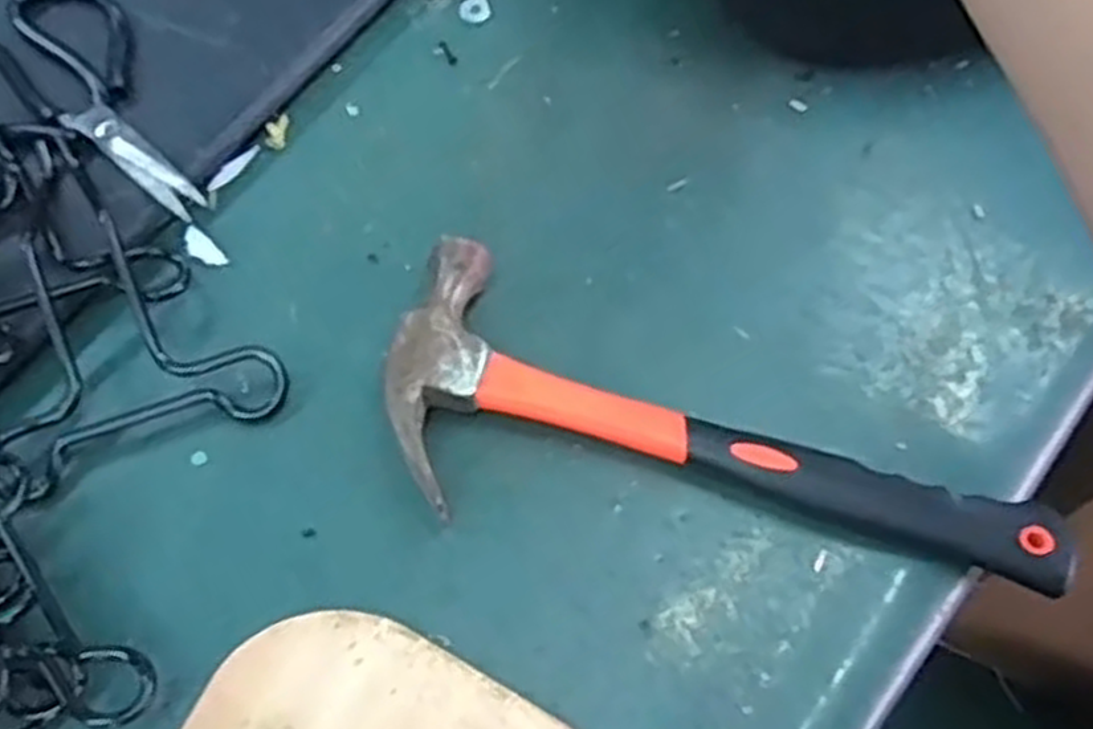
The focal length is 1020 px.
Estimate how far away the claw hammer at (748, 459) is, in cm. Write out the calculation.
Opposite edges: (421, 302), (1057, 599)
Physical size parallel to the image plane ≈ 34.2 cm
Size in pixels = √((1057 − 421)² + (599 − 302)²) = 702 px
Depth = focal length × physical size / size in pixels = 1020 × 34.2 / 702 = 49.7 cm
